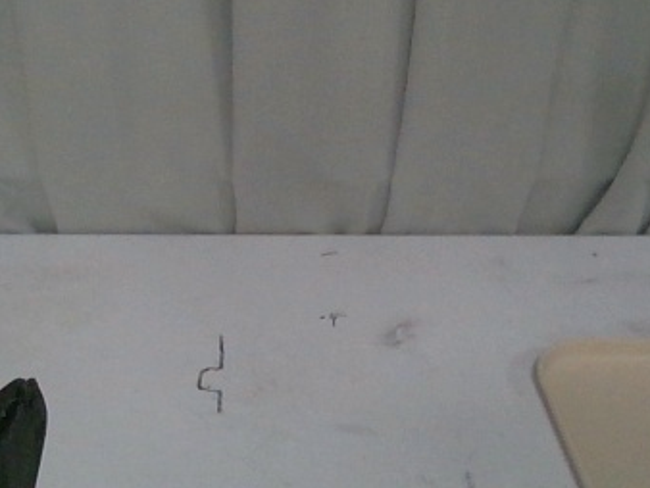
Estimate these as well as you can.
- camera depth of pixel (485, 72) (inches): 20.8
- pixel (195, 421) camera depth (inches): 17.7
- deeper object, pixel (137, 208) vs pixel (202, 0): pixel (137, 208)
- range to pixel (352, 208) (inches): 23.8
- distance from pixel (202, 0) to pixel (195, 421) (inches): 10.4
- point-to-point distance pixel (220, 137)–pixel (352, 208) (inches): 4.8
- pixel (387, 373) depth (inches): 19.4
